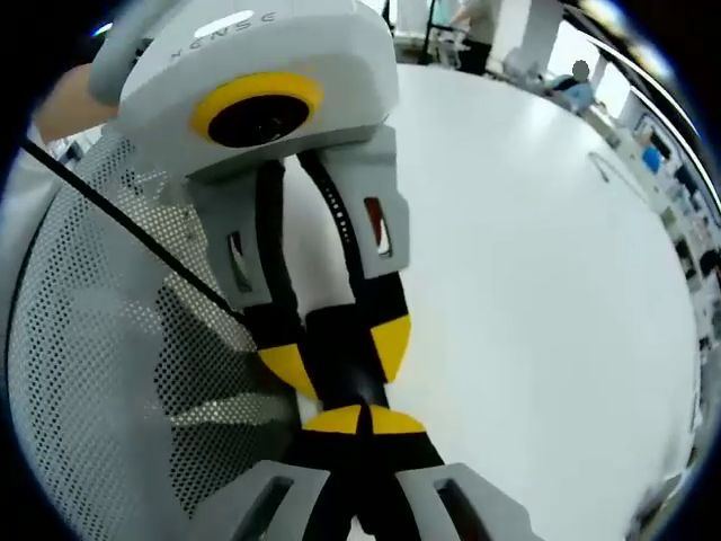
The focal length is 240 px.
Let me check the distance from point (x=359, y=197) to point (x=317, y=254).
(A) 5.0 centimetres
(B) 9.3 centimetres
B

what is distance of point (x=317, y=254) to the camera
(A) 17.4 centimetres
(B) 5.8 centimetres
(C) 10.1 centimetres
A

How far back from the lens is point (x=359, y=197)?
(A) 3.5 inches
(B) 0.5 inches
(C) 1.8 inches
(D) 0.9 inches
A

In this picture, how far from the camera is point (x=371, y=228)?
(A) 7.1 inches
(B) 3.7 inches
B

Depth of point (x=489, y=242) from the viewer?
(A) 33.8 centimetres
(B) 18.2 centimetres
B

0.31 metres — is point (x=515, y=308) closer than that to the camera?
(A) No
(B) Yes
B

